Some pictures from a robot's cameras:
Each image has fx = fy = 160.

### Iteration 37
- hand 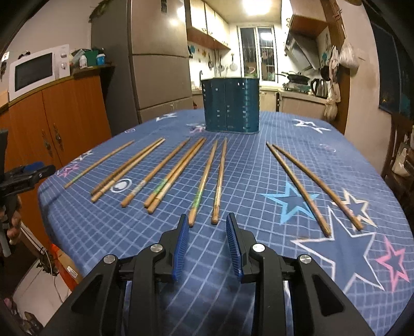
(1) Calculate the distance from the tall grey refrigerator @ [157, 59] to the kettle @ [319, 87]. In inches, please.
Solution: Close to 58.4 inches.

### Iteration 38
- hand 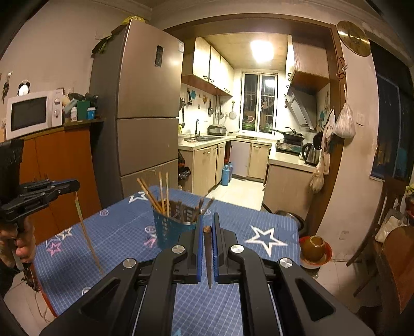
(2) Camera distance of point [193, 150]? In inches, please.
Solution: Estimated at 67.9 inches.
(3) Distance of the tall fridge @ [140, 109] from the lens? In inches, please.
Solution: Looks like 34.4 inches.
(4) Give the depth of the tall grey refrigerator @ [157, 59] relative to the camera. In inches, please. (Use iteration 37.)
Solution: That's 30.7 inches.
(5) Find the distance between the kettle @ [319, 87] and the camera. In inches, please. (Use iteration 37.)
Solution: That's 43.7 inches.
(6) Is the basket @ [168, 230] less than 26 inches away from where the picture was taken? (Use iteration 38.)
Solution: Yes.
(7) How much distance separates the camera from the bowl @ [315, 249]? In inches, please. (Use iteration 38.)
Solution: Depth: 35.2 inches.
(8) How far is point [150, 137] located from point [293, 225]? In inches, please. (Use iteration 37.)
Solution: Estimated: 15.7 inches.
